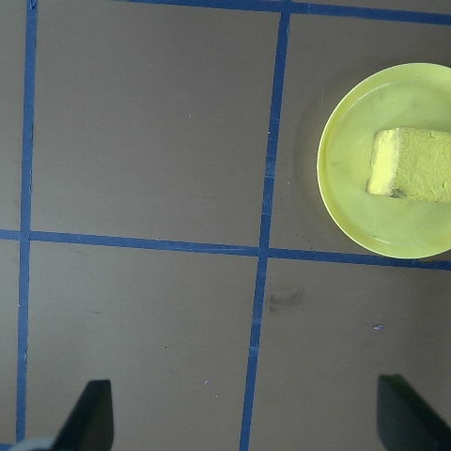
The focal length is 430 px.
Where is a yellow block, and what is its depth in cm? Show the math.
Position in the image: (418, 164)
Opposite edges: (411, 199), (421, 130)
Span in pixels = sqrt((421 - 411)^2 + (199 - 130)^2) = 70 px
Physical span: about 5.8 cm
Depth = focal length * physical span / span in pixels = 430 * 5.8 / 70 = 35.6 cm
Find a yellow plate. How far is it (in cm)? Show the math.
Position in the image: (348, 188)
Opposite edges: (412, 63), (412, 258)
Span in pixels = 258 - 63 = 195 px
Physical span: about 18.5 cm
Depth = focal length * physical span / span in pixels = 430 * 18.5 / 195 = 40.8 cm
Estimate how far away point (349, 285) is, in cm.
44.8
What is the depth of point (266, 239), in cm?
44.2
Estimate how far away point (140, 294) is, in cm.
45.1
